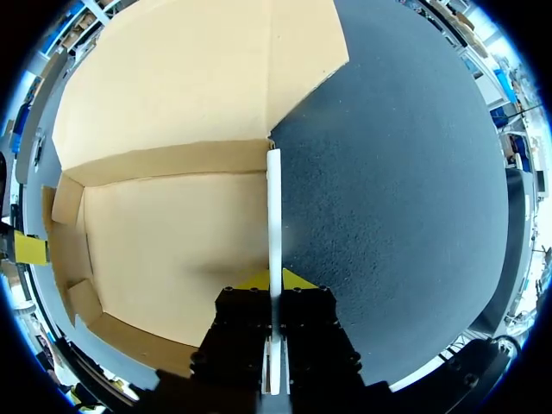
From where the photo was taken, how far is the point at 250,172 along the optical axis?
106 millimetres

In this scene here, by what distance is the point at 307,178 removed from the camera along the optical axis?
109 mm

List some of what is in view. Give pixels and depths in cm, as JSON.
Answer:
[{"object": "open box", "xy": [173, 250], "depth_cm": 10.7}]

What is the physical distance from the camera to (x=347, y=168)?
4.33 inches

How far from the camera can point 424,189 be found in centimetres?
11.2

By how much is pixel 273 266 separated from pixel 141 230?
3.86 inches

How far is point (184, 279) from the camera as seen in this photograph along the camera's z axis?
10.5 cm

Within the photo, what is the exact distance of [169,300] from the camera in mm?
102

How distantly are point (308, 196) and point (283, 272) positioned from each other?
4.7cm

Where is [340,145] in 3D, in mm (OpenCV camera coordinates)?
(41, -41, 110)

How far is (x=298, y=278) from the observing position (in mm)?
87

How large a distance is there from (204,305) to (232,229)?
0.057 meters

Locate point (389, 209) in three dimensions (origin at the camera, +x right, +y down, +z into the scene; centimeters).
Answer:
(7.8, 0.1, 11.1)

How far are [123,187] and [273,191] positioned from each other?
0.121 meters

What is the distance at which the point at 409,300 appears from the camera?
0.111 m
